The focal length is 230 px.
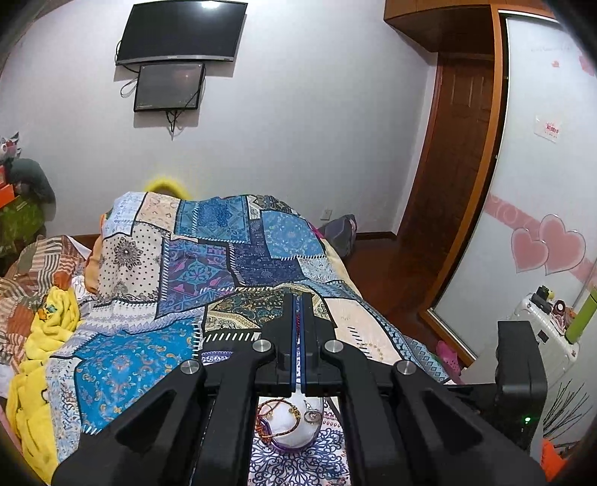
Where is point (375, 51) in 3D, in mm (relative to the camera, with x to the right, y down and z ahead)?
(595, -1487, 1267)

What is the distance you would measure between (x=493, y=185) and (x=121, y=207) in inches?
61.51

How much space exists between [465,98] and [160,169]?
7.744 feet

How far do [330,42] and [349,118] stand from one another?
0.60 m

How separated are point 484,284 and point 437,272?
842 mm

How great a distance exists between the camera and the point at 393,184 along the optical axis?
78.97 inches

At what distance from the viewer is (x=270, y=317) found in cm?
38.0

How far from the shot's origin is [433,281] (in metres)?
1.63

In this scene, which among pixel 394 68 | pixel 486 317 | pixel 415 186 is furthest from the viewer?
pixel 415 186

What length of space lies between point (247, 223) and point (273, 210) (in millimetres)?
114

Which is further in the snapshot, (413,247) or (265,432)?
(413,247)

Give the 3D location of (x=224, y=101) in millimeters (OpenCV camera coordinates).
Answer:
(-444, -843, 1148)

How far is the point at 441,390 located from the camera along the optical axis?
51 mm

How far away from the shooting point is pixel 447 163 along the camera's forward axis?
5.155ft

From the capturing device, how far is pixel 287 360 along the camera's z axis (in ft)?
0.24

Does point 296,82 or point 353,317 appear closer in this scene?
point 353,317

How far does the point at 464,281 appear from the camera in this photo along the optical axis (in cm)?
100.6

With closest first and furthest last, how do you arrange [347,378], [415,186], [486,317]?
[347,378] → [486,317] → [415,186]

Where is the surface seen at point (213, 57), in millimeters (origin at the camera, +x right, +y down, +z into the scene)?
(-476, -1032, 924)

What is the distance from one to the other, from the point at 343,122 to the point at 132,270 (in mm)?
1593

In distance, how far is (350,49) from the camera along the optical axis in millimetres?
1213

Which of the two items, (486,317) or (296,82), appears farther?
(296,82)

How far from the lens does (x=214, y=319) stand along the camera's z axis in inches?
14.23
